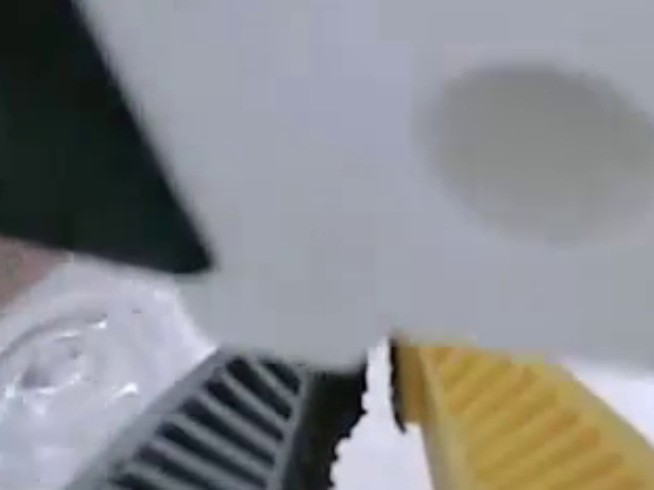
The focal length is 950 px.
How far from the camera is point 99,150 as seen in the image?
5.6cm

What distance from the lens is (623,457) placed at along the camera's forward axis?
0.098m

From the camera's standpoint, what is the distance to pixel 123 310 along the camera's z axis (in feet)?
0.923

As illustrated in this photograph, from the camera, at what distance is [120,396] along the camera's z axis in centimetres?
27.0

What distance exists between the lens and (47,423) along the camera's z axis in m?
0.271

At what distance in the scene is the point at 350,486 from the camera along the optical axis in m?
0.239

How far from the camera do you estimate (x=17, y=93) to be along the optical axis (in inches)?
2.16

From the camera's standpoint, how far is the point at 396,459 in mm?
240

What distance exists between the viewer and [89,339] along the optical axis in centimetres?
27.8
